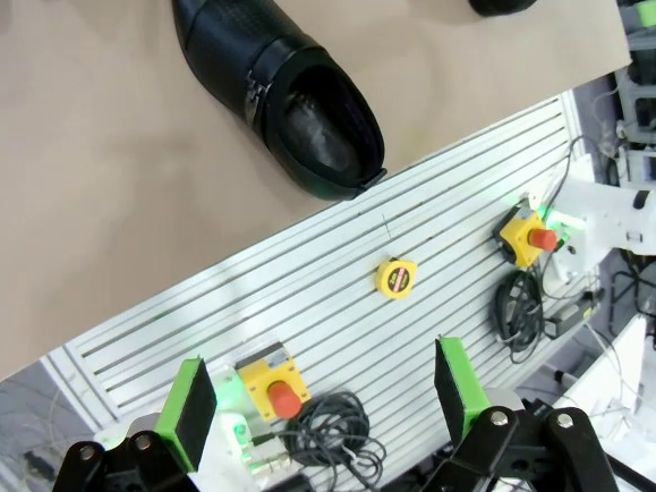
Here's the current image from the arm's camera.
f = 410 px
The vector from the slatted metal ledge near 328,293 to the point at 635,180 has a length of 102.5in.
Along the camera's viewing axis, the slatted metal ledge near 328,293 is 23.4in out.
The depth of the loose shoe near 283,90 is 11.1in.
The distance between the lens and the tape measure near 395,278 is 24.0in.
The point at 25,400 appears at a camera distance of 43.1in.
The distance between the camera and the point at 301,473 comes out to 24.4in.
The loose shoe near 283,90 and the tape measure near 395,278 are 15.2in apart.
